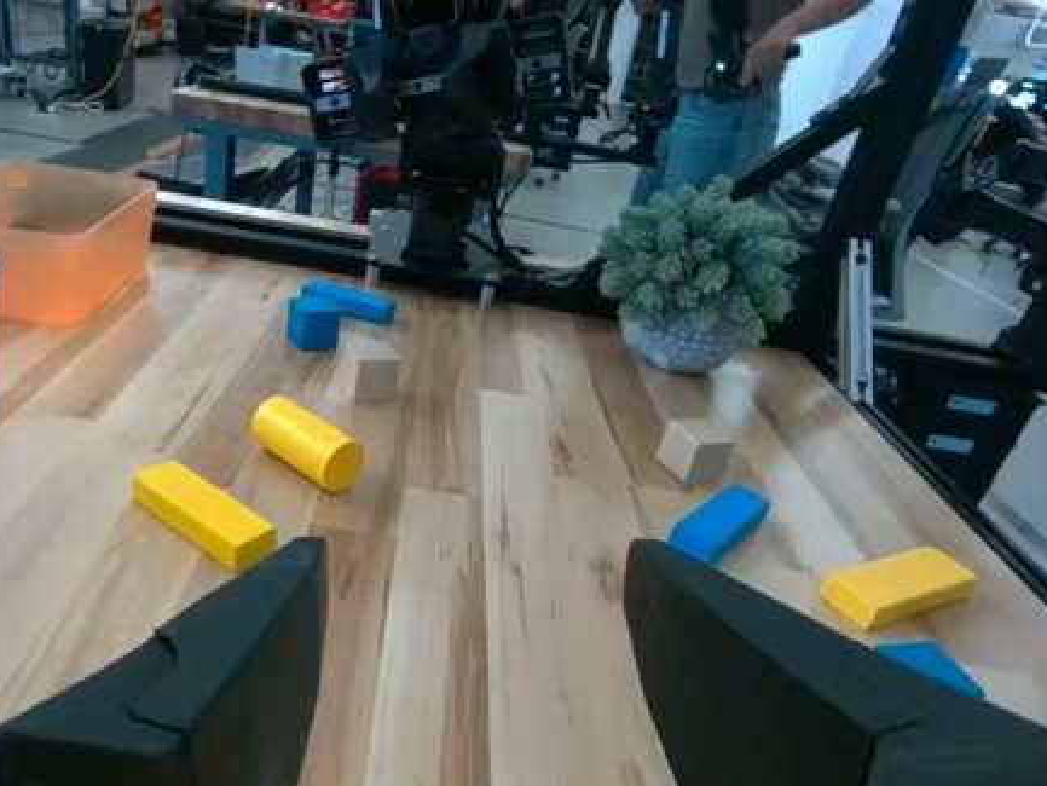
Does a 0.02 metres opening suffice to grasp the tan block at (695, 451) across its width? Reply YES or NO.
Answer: NO.
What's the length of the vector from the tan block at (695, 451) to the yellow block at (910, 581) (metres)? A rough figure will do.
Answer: 0.13
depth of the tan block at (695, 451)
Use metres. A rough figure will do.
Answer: 0.48
